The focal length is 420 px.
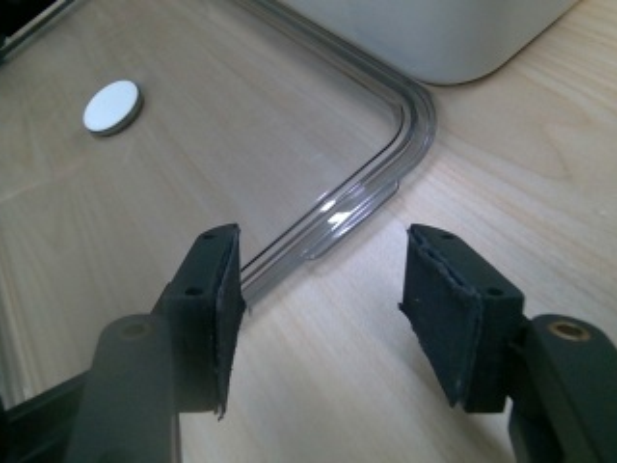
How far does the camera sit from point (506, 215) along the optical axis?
0.455 feet

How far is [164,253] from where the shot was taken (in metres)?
0.17

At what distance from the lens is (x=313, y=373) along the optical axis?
0.437ft

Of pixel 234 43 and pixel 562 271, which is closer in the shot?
pixel 562 271

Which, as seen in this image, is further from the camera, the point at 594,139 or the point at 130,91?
the point at 130,91

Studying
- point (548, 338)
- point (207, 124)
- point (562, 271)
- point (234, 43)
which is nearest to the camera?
point (548, 338)

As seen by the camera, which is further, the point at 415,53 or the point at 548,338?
the point at 415,53

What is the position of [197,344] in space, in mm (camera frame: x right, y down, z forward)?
(-20, 20, 75)

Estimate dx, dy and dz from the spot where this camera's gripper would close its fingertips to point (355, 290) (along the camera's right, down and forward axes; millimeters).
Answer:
(13, 14, 29)

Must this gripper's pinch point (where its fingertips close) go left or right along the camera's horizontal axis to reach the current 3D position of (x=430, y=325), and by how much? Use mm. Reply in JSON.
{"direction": "right", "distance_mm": 22}

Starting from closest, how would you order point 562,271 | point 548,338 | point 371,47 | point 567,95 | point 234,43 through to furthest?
point 548,338 < point 562,271 < point 567,95 < point 371,47 < point 234,43

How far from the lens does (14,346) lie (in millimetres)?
170

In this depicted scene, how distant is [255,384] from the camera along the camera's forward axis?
0.14 m

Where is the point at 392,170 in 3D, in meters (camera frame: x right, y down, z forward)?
(0.031, -0.023, 0.157)

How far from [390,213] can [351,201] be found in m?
0.01

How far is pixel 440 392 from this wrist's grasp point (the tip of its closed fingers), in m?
0.05

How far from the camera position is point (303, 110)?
18.5 cm

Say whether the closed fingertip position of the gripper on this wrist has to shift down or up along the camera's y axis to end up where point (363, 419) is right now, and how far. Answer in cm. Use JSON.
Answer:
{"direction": "down", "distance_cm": 4.9}

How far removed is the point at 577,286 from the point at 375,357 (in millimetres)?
61

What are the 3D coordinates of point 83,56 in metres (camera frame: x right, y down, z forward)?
(-0.149, -0.116, 0.268)

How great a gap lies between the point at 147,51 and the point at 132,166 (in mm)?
90

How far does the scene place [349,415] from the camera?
124 mm

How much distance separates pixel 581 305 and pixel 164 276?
0.14 meters

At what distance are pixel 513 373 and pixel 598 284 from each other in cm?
6.9

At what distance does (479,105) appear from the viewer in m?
0.16

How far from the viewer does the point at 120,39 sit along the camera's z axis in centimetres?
26.3

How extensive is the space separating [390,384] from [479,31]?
118mm
